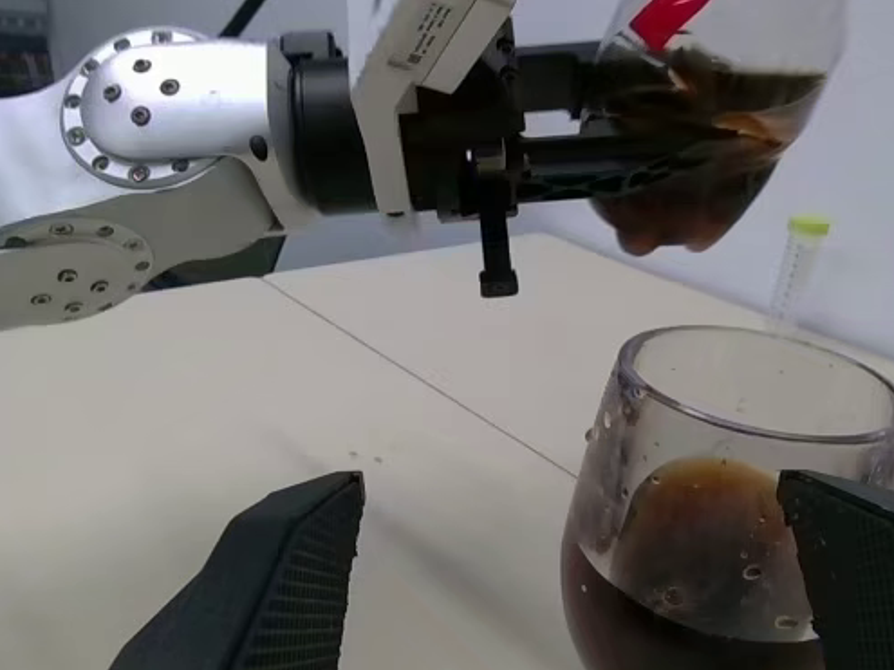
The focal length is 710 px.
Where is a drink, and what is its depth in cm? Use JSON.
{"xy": [683, 93], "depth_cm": 20.3}
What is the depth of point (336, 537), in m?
0.090
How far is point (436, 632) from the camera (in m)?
0.309
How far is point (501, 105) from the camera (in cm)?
19.9
